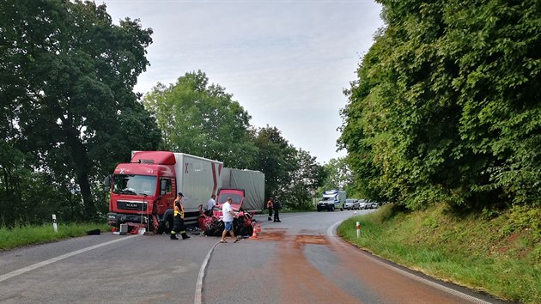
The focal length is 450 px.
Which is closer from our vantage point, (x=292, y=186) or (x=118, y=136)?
(x=118, y=136)

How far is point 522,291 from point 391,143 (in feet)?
21.5

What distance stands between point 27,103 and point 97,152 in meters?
5.27

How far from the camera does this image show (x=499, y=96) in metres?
9.91

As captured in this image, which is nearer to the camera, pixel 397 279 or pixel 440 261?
pixel 397 279

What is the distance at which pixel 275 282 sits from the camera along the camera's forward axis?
28.0 ft

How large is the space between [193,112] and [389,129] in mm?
39373

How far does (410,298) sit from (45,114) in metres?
28.5

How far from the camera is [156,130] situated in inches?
1273

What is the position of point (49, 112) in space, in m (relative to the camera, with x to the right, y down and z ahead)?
(-14.75, -2.66, 29.91)

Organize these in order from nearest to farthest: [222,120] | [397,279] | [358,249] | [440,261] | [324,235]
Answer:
1. [397,279]
2. [440,261]
3. [358,249]
4. [324,235]
5. [222,120]

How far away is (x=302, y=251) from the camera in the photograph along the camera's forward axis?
14352mm

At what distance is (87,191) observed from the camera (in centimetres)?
3250

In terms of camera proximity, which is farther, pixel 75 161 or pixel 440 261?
pixel 75 161

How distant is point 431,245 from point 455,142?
350cm

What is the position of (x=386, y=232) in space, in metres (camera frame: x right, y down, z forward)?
(4.93, 3.40, 19.02)

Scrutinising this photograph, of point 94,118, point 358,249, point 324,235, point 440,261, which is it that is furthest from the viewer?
point 94,118

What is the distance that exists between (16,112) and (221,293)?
87.4ft

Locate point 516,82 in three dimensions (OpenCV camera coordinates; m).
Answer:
(5.06, -1.42, 9.23)

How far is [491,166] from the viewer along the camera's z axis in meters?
11.0

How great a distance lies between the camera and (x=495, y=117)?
9.93 meters

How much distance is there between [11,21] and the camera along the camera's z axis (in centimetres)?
2655

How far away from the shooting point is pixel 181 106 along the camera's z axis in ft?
173
